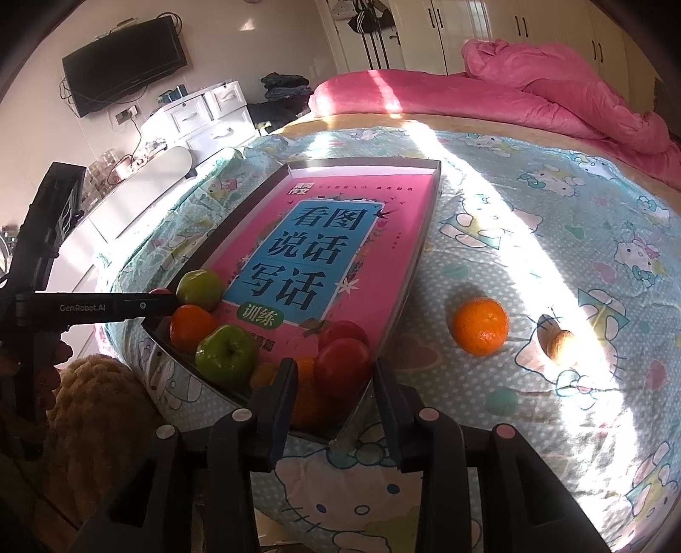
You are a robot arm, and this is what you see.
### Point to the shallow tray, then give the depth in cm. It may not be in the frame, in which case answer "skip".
(426, 221), 20.7 centimetres

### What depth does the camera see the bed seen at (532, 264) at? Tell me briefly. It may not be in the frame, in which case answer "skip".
The bed seen at (532, 264) sits 18.6 centimetres from the camera.

